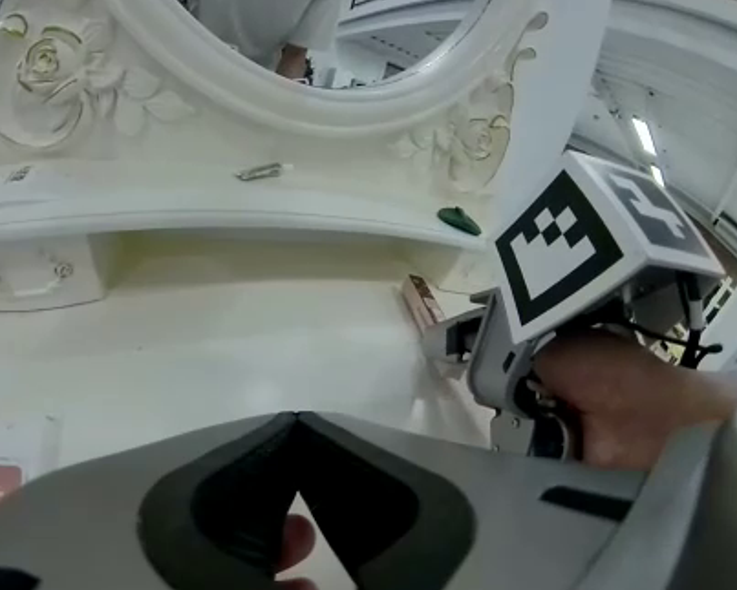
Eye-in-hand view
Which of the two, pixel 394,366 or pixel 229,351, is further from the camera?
Between pixel 229,351 and pixel 394,366, the one that lies farther from the camera is pixel 394,366.
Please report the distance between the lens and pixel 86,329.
The distance from the camera to pixel 86,329 is 14.0 cm.
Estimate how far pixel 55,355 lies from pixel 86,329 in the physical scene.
The actual distance between pixel 86,329 and pixel 55,355 is close to 3.2 cm.
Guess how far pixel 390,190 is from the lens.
The distance from the camera to pixel 390,190 comes out to 35.9 cm.
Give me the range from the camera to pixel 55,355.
Pixel 55,355 appears at a camera distance of 11.4 cm.
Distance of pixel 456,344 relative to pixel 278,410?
A straight line from pixel 278,410 to pixel 456,344 would be 12.6 cm long.
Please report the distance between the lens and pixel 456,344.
Relative to the camera, pixel 456,344 sits at a depth of 18.8 cm.
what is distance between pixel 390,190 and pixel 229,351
The vector from pixel 390,190 to pixel 229,351 has a length of 28.4 cm.
